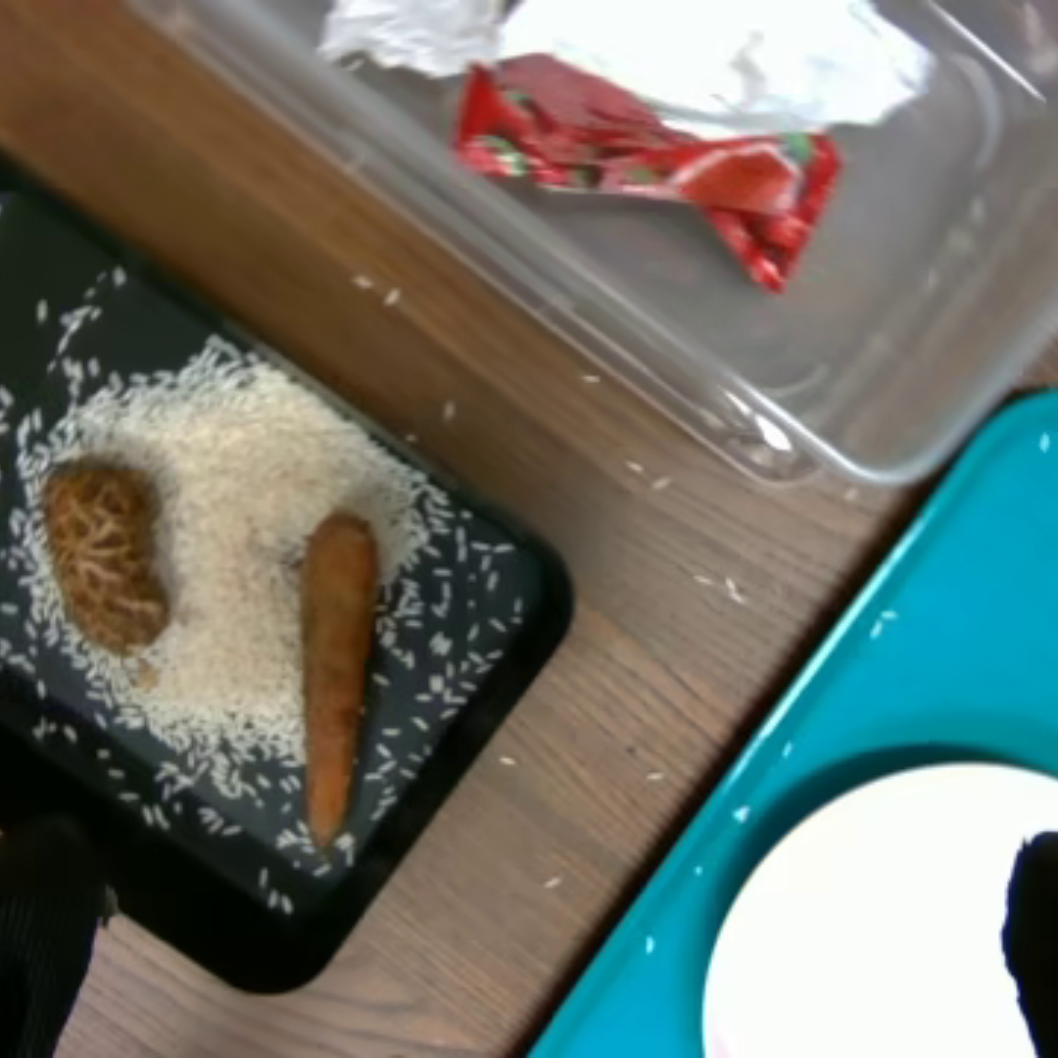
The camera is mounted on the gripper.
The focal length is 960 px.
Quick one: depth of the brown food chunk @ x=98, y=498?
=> I'd estimate 32.1 centimeters.
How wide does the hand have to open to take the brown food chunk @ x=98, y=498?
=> Approximately 3.2 centimeters.
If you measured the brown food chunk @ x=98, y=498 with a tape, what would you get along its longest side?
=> Roughly 6.6 centimeters at its longest.
